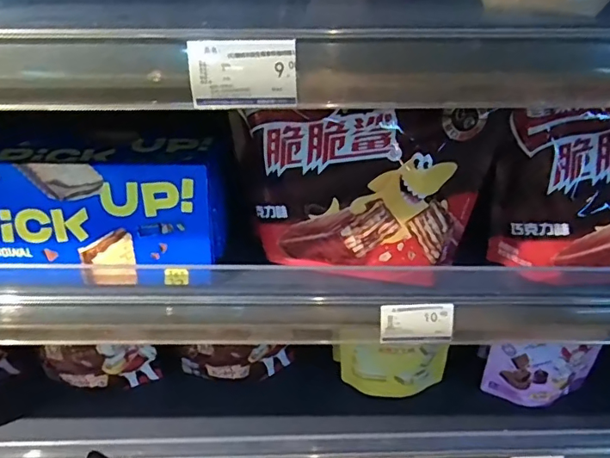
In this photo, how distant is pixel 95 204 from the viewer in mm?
433

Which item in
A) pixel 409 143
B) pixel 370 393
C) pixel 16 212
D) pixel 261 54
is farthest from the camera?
pixel 370 393

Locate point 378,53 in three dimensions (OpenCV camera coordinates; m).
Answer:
(0.051, -0.121, 0.349)

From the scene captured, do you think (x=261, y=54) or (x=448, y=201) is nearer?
(x=261, y=54)

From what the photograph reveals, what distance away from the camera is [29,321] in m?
0.47

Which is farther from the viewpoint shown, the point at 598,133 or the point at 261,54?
the point at 598,133

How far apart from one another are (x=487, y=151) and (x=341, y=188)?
12.7 centimetres

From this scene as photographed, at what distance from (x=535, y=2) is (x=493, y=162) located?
150mm

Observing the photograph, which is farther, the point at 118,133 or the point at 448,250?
the point at 118,133

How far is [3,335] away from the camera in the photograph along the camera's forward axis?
0.48 metres

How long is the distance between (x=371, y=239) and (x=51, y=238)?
27.2 centimetres

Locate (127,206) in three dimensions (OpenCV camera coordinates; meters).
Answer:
(-0.148, -0.019, 0.432)

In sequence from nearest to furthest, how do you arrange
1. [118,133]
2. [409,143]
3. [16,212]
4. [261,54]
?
[261,54]
[409,143]
[16,212]
[118,133]

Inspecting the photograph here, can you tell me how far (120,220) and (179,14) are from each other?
19.1cm

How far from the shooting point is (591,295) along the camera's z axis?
44.6 cm

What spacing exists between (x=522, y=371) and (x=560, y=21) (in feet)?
1.46

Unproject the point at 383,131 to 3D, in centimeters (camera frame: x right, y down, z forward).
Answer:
(6.2, -7.7, 39.7)

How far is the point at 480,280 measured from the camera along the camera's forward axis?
0.44 metres

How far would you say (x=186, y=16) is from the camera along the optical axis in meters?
0.32

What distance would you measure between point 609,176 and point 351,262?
22.9 centimetres

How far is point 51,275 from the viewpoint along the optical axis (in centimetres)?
45.2

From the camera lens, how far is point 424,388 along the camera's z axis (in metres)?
0.64

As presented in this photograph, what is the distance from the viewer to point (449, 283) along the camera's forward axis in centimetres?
44.6
